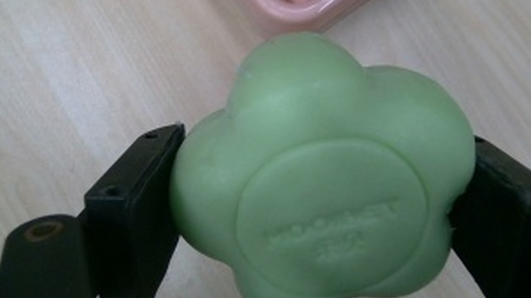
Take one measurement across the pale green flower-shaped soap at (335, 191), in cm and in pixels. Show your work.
Actual span ~ 5.8 cm
Edges: (188, 135), (449, 235)
Span in pixels = sqrt((449 - 188)**2 + (235 - 135)**2) = 280 px
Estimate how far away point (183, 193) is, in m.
0.075
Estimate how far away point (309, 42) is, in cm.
7.3
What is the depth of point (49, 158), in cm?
18.1
